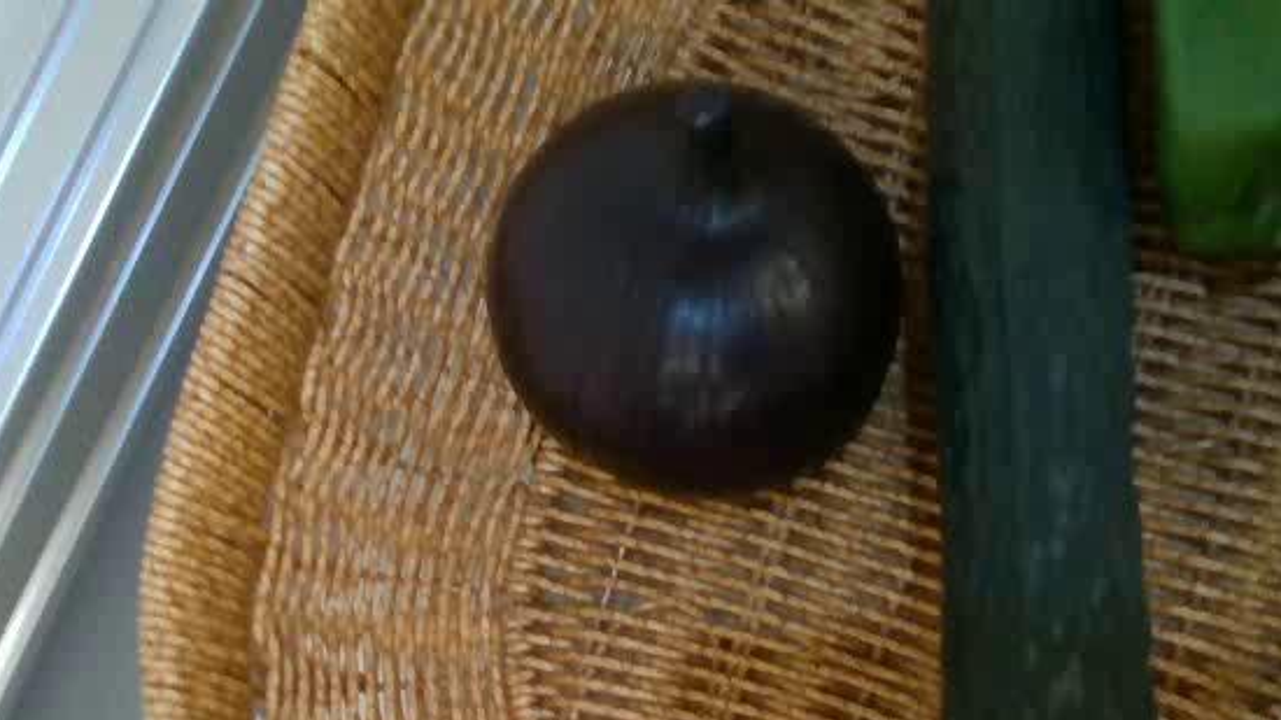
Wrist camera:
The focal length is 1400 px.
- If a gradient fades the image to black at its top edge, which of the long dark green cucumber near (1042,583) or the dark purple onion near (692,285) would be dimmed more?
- The dark purple onion
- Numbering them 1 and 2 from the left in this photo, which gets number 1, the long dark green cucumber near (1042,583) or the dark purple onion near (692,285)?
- The dark purple onion
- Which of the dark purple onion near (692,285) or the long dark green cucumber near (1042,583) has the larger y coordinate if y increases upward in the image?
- The dark purple onion
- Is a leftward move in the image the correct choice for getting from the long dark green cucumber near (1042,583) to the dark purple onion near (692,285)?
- Yes
